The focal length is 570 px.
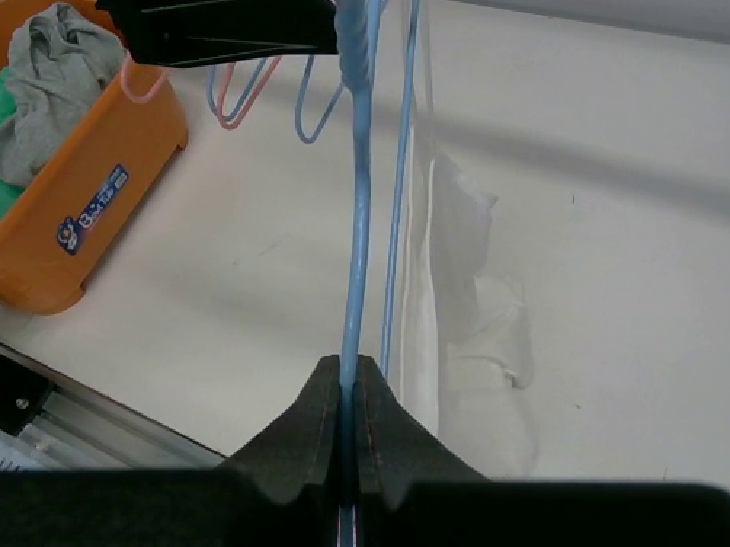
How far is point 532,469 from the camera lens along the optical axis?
0.525 meters

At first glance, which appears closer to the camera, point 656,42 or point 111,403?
point 111,403

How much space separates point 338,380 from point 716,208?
0.647m

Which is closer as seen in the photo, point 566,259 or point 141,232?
point 566,259

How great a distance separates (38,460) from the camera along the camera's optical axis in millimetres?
593

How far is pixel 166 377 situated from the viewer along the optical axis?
0.623m

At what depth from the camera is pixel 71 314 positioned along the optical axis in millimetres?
683

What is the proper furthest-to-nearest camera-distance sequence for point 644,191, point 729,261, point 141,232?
point 141,232 > point 644,191 > point 729,261

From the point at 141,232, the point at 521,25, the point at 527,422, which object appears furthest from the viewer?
the point at 521,25

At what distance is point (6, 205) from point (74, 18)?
240 millimetres

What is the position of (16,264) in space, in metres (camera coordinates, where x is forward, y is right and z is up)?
(0.579, -0.363, 0.010)

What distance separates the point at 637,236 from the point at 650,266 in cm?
3.9

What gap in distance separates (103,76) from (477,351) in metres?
0.513

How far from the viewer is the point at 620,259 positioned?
614 millimetres

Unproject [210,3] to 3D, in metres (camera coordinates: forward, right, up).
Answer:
(0.214, -0.058, 0.101)

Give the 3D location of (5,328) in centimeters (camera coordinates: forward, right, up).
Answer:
(69.0, -45.0, -6.8)

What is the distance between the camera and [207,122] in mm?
808

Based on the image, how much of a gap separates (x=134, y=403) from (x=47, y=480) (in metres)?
0.640

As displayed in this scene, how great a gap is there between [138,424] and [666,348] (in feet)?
1.808

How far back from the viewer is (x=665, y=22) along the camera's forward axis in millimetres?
770

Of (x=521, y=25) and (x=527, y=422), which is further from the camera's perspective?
(x=521, y=25)

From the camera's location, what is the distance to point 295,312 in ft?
2.098

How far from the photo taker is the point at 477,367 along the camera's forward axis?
0.579 meters
